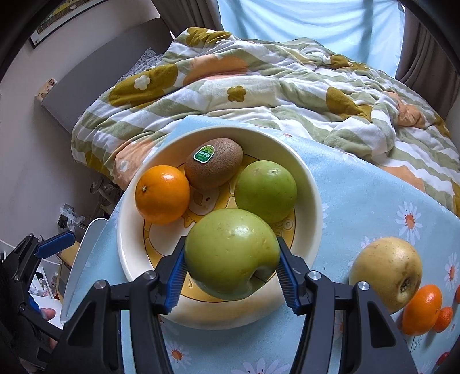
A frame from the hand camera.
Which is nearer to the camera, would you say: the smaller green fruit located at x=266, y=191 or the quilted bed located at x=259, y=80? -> the smaller green fruit
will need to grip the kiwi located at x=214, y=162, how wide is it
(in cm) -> 6.1 cm
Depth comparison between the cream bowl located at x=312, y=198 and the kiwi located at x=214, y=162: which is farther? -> the kiwi
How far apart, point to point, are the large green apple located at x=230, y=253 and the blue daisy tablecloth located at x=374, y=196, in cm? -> 18.1 cm
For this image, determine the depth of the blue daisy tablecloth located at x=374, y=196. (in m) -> 0.151 m
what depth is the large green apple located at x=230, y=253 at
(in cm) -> 7.8 cm
